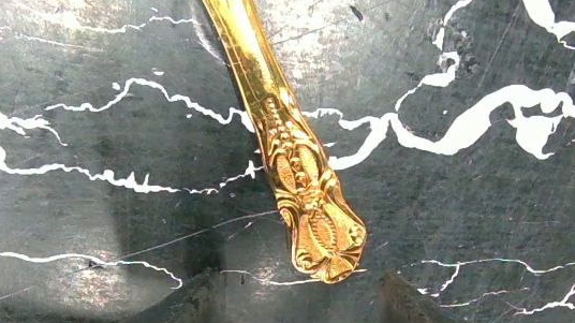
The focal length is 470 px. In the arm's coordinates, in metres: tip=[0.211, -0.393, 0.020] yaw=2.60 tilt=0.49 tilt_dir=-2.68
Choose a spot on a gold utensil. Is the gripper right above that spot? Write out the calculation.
Gold utensil: at (327, 232)
Going straight down, the gripper lands at: (293, 267)
Error right in the image ≈ 0.010 m
Error up in the image ≈ 0.013 m
Image right, in the arm's axes = (cos(yaw), sin(yaw)) = (cos(2.60), sin(2.60)) = (-0.857, 0.516)
Image up, in the arm's axes = (-sin(yaw), cos(yaw)) = (-0.516, -0.857)
Move = error right · image right + error up · image up = 0.010 · (-0.857, 0.516) + 0.013 · (-0.516, -0.857) = (-0.015, -0.006) m
Target = tip + move = (0.211, -0.393) + (-0.015, -0.006) = (0.196, -0.399) m
Distance to move = √((-0.015)² + (-0.006)²) = 0.016 m
Lined up (within 0.02 m)? 0.016 < 0.02, so yes
